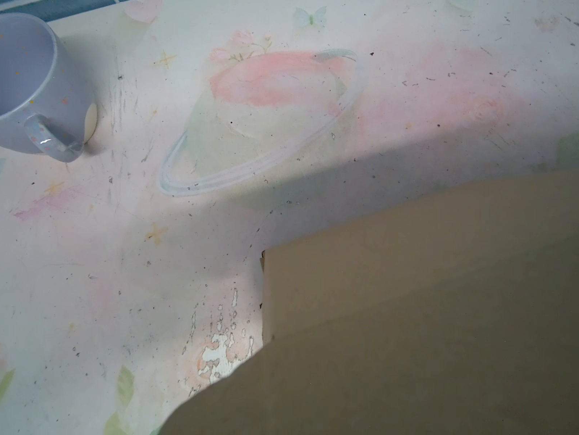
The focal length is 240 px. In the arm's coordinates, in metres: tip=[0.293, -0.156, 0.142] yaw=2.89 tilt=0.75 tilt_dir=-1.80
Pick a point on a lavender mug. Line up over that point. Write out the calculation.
Lavender mug: pixel (3, 82)
Going straight down, the gripper lands at: (284, 341)
Error right in the picture ≈ -0.299 m
Error up in the picture ≈ 0.246 m
Picture right, in the arm's axes = (cos(yaw), sin(yaw)) = (cos(2.89), sin(2.89)) = (-0.969, 0.249)
Picture up, in the arm's axes = (-sin(yaw), cos(yaw)) = (-0.249, -0.969)
Move = error right * picture right + error up * picture up = -0.299 * (-0.969, 0.249) + 0.246 * (-0.249, -0.969) = (0.228, -0.313) m
Target = tip + move = (0.293, -0.156) + (0.228, -0.313) = (0.521, -0.469) m
Length of the move = sqrt(0.228^2 + (-0.313)^2) = 0.387 m
Lined up before the move (within 0.02 m)? 0.387 >= 0.02, so no
